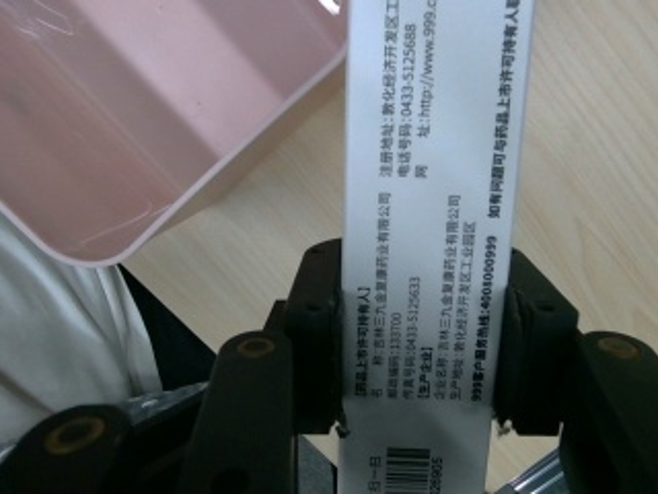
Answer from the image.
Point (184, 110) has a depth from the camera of 0.29 m.
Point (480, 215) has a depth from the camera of 0.08 m.
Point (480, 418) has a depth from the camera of 0.09 m.
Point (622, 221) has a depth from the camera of 0.30 m.
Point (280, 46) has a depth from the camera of 0.28 m.
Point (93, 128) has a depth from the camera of 0.28 m.
